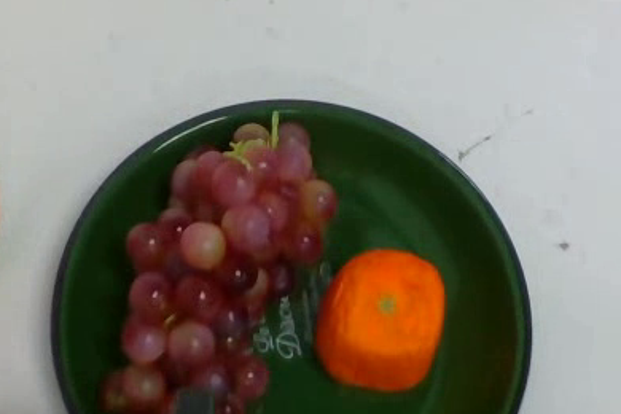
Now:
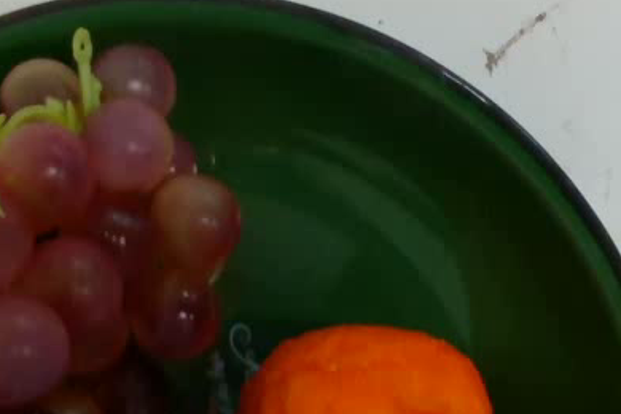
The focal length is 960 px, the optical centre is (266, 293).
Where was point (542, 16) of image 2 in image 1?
[488, 137]
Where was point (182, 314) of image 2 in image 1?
[306, 240]
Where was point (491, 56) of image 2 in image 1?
[461, 153]
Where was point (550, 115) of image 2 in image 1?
[488, 184]
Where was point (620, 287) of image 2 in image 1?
[509, 256]
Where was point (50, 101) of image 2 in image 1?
[259, 139]
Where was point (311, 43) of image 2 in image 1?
[376, 131]
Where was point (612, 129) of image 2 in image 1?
[518, 195]
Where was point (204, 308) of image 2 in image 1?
[317, 238]
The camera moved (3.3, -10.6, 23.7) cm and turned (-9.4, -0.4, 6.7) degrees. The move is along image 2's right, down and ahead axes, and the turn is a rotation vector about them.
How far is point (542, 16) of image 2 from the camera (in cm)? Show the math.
Same point in image 1: (488, 137)
Lens distortion: small
Without the rotation = (488, 137) rotated by (9.4, 0.4, -6.7) degrees = (475, -58)
Parallax in y = -58 - 16 = -74 px
Pixels from centre = -58 - 293 = -351 px
Depth = (focal length * move down - pixels from centre * move ahead) / parallax = (960 * (-10.6) - (-351) * 23.7) / (-74) = (-10176 - (-8318.7)) / (-74) = -1857.3 / (-74) = 25.1 cm
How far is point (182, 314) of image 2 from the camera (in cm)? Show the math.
Same point in image 1: (306, 240)
Lens distortion: small
Without the rotation = (306, 240) rotated by (9.4, 0.4, -6.7) degrees = (298, 75)
Parallax in y = 75 - 314 = -239 px
Pixels from centre = 75 - 293 = -218 px
Depth = (focal length * move down - pixels from centre * move ahead) / parallax = (960 * (-10.6) - (-218) * 23.7) / (-239) = (-10176 - (-5166.6)) / (-239) = -5009.4 / (-239) = 21.0 cm
